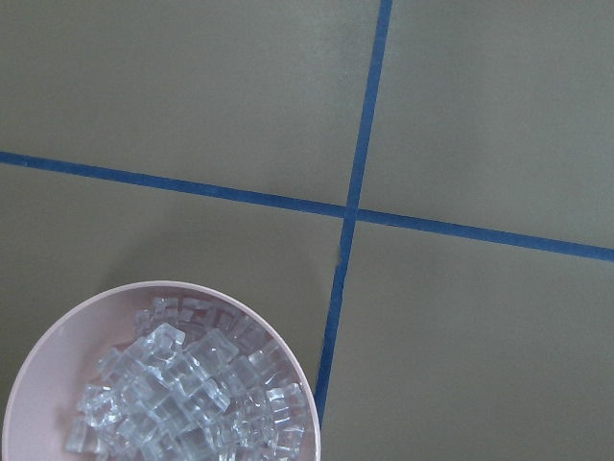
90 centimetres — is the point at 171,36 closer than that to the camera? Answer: Yes.
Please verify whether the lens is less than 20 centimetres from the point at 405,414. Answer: No.
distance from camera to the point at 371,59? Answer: 38.2 centimetres.
